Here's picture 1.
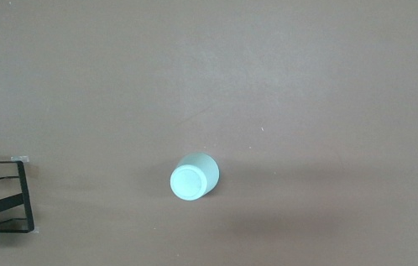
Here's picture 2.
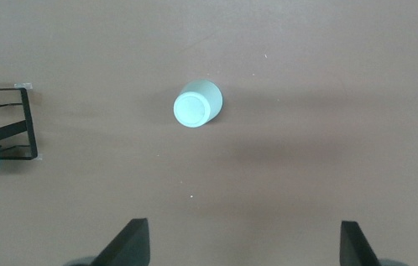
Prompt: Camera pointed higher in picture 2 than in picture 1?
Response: no

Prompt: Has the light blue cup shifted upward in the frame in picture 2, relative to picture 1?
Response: yes

